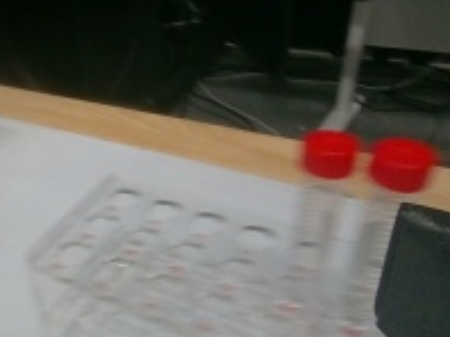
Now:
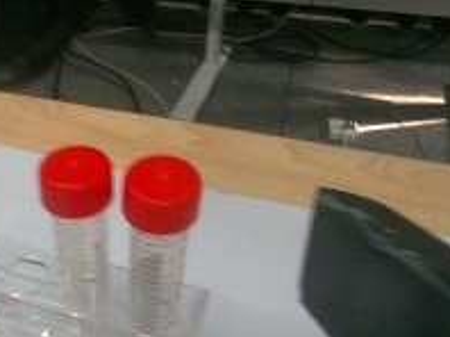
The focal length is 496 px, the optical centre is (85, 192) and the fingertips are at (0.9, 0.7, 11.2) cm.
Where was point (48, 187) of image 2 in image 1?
[311, 155]
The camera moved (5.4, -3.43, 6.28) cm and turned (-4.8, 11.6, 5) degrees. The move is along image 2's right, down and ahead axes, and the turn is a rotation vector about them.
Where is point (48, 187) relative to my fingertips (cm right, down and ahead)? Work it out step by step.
Match in image 1: (311, 155)
Lens distortion: small
Corrected for the turn = (311, 155) rotated by (4.8, -11.6, -5) degrees = (195, 102)
Disparity in x = 195 - 48 = 147 px
Pixels from centre = 195 - 85 = 110 px
Depth = (focal length × move right - pixels from centre × move ahead) / disparity = (496 × 5.4 - 110 × 6.28) / 147 = (2678.4 - 690.8) / 147 = 1987.6 / 147 = 13.5 cm
Right of the camera = (x - centre x) × depth / focal length = (48 - 85) × 13.5 / 496 = -1.0 cm
Down from the camera = (y - centre y) × depth / focal length = (187 - 192) × 13.5 / 496 = -0.1 cm
Offset = (right, down, depth) - fingertips = (-1.0, -0.1, 13.5) - (0.9, 0.7, 11.2) = (-1.9, -0.8, 2.3) cm
Between the fingers? no
